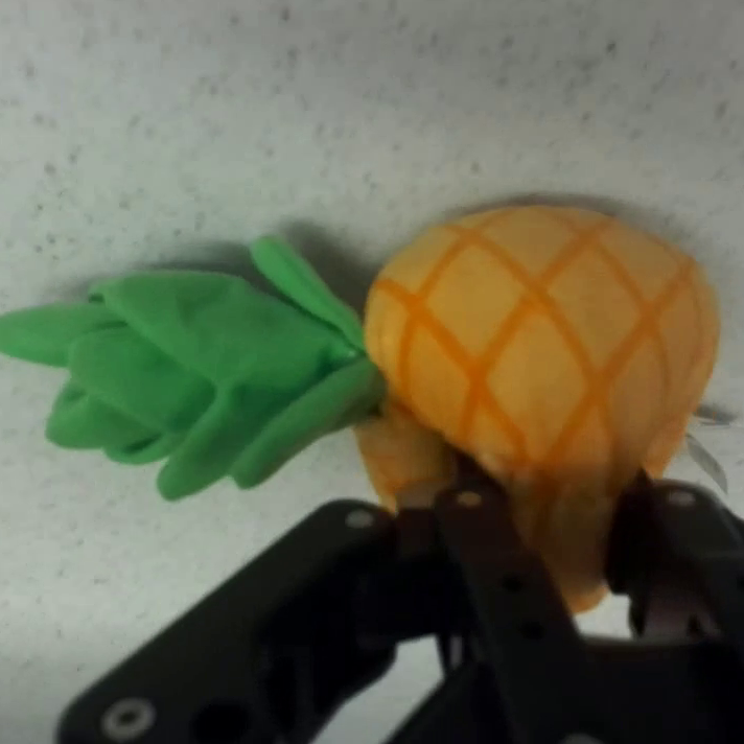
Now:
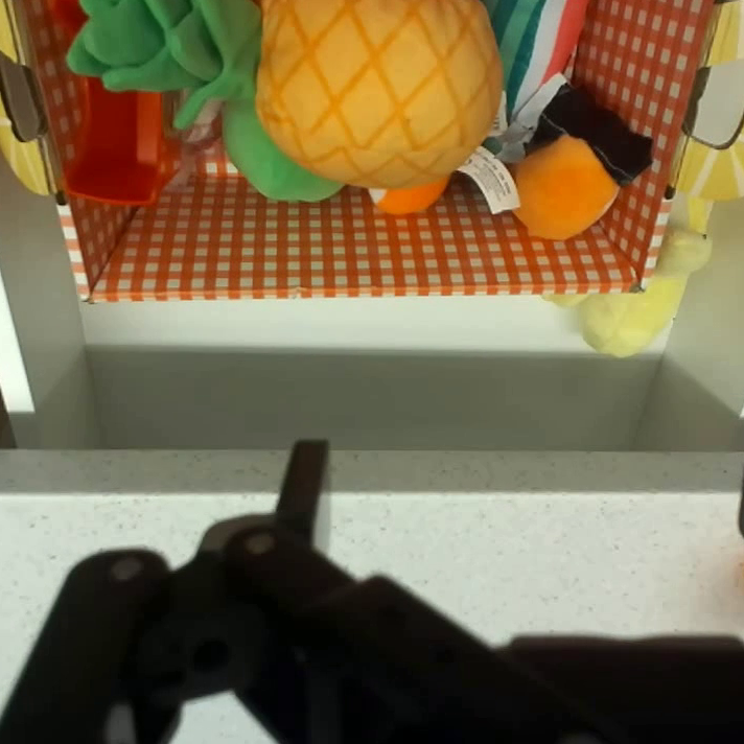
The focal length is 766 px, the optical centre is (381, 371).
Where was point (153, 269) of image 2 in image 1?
out of view
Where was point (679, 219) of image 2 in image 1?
out of view
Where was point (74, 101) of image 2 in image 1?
out of view
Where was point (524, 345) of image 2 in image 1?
out of view
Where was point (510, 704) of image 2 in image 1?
on the gripper
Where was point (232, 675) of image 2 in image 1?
on the gripper
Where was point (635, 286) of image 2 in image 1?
out of view
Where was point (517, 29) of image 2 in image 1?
out of view
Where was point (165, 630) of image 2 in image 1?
on the gripper
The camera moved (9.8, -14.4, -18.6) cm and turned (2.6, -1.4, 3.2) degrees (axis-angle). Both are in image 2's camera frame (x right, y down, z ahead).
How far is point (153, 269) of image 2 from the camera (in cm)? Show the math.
In image 1: out of view, so can't triangulate
Estimated depth ≈ 34.8 cm
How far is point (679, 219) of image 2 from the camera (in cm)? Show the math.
In image 1: out of view, so can't triangulate
Estimated depth ≈ 37.0 cm
